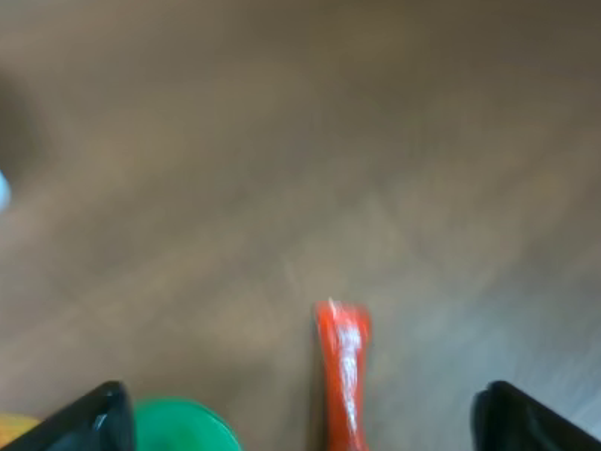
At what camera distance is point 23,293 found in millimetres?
273

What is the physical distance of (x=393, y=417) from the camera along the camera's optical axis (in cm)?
27.4

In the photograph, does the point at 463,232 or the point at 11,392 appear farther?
the point at 463,232

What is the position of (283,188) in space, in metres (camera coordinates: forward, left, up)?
(0.335, 0.012, 0.025)

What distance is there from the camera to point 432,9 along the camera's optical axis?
457 millimetres

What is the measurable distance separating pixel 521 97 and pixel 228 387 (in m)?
0.345

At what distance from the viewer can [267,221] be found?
12.62 inches

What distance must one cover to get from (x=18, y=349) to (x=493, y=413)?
25.5 centimetres

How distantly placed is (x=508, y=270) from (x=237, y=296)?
0.189m

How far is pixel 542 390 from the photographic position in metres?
0.296

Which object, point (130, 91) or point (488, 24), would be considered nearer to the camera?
point (130, 91)

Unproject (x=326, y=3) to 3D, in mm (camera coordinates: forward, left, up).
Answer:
(434, -23, 198)

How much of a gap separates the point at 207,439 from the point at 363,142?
0.822 feet

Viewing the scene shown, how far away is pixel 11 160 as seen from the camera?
1.020 feet

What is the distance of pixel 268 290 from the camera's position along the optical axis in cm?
29.8

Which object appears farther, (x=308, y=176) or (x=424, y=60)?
(x=424, y=60)

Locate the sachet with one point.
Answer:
(341, 399)

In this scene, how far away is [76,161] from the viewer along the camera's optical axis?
318mm
